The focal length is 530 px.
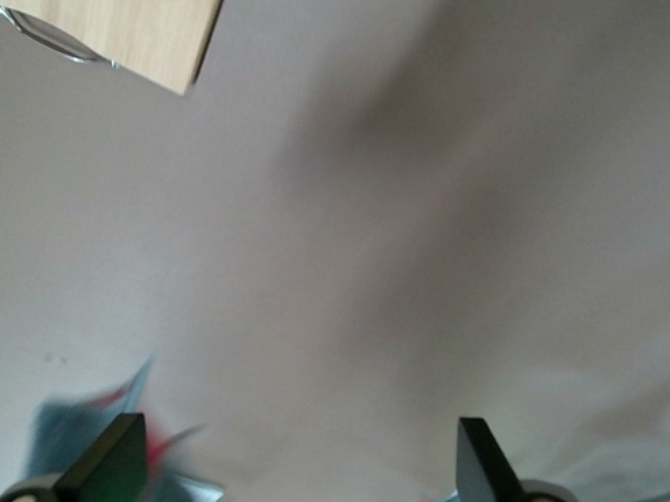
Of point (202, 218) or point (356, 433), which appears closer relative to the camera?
point (202, 218)

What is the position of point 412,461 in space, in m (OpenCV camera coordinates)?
(0.118, 0.319, 0.807)

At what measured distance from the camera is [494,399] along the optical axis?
2.229 ft

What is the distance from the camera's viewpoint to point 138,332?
27.49 inches

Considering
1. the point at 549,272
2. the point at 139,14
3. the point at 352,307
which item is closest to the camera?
the point at 139,14

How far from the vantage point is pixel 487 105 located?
433mm

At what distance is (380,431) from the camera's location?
76.7 cm

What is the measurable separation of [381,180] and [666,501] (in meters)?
0.687

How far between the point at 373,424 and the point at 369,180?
1.336ft

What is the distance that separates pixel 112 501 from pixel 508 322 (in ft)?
1.708

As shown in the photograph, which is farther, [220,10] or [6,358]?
[6,358]

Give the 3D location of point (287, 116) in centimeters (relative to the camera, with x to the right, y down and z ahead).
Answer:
(-4.2, -11.9, 46.6)

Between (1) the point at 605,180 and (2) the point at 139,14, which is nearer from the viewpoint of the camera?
(2) the point at 139,14

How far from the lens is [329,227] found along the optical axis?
0.538 metres

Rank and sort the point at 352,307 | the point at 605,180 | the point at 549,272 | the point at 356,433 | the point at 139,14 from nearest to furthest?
the point at 139,14 < the point at 605,180 < the point at 549,272 < the point at 352,307 < the point at 356,433

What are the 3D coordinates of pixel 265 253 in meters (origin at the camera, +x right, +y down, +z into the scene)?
(-0.075, 0.002, 0.574)

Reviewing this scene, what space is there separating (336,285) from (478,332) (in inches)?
6.75

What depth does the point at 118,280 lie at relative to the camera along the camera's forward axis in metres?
0.638

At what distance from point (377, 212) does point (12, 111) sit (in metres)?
0.365

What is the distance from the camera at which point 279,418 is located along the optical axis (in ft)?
2.560

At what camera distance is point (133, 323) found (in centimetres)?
68.7

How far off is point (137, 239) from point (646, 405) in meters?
0.640

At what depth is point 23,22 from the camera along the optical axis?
44.0 centimetres
